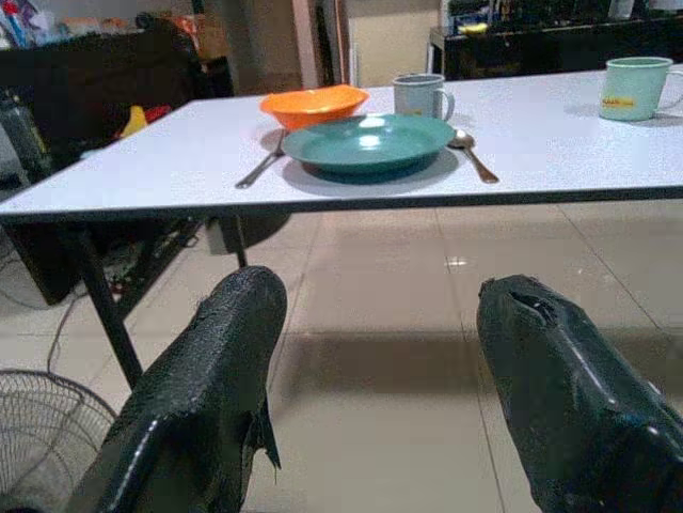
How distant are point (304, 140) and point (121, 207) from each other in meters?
0.251

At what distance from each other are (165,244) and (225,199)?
0.427 m

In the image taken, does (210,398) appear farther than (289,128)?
No

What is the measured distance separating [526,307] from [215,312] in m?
0.056

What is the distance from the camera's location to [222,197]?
1.683 feet

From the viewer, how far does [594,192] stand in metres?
0.449

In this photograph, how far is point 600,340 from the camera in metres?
0.068

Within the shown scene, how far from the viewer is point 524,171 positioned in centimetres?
50.5

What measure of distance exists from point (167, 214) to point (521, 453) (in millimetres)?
505

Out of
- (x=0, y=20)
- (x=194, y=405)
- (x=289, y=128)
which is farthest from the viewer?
(x=0, y=20)

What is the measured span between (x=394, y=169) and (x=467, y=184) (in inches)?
3.57

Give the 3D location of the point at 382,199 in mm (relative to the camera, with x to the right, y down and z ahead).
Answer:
(41, -64, 469)

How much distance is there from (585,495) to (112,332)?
0.787 m

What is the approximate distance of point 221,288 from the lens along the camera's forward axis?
0.285 ft

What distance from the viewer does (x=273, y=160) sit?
608 mm

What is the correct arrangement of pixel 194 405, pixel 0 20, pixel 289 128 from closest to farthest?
pixel 194 405 < pixel 289 128 < pixel 0 20

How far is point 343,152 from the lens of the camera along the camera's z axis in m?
0.590

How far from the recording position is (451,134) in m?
0.545

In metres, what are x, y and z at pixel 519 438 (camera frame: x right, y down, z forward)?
(0.032, 0.033, 0.079)

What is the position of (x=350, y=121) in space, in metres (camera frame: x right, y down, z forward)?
(0.009, -0.204, 0.642)

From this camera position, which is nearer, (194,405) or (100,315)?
(194,405)

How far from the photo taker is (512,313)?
0.265 ft

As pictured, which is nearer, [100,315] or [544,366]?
[544,366]
